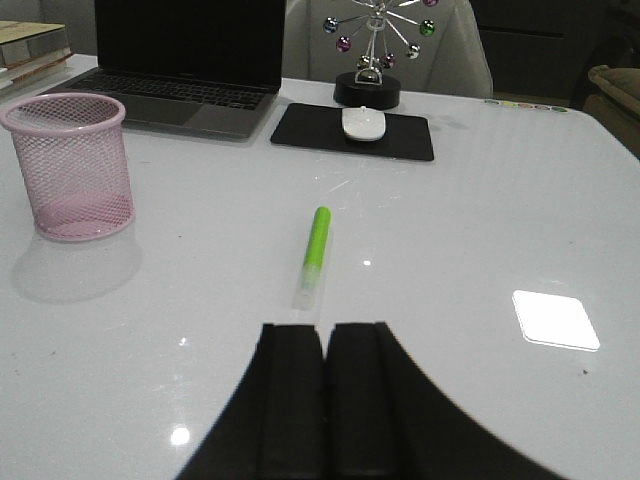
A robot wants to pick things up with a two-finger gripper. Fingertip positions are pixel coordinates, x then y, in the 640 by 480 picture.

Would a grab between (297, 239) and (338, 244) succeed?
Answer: Yes

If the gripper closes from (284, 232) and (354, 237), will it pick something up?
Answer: Yes

